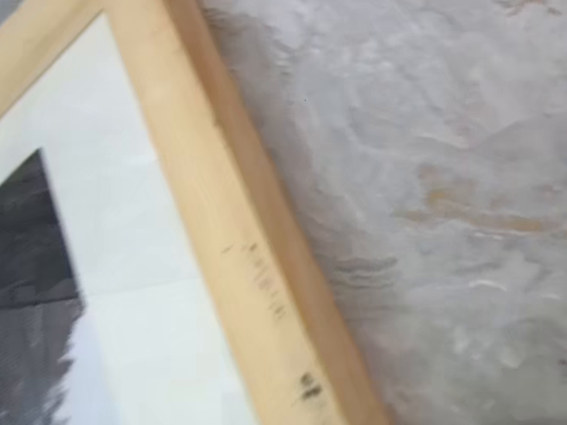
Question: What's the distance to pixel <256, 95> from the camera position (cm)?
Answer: 16.2 centimetres

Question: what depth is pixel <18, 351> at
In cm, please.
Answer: 18.4 centimetres

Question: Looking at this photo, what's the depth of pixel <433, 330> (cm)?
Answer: 11.8 centimetres

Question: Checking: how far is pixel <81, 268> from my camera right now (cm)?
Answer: 17.3 centimetres

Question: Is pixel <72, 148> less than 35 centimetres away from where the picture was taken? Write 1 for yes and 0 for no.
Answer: 1

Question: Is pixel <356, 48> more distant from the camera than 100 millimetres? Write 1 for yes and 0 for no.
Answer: 1

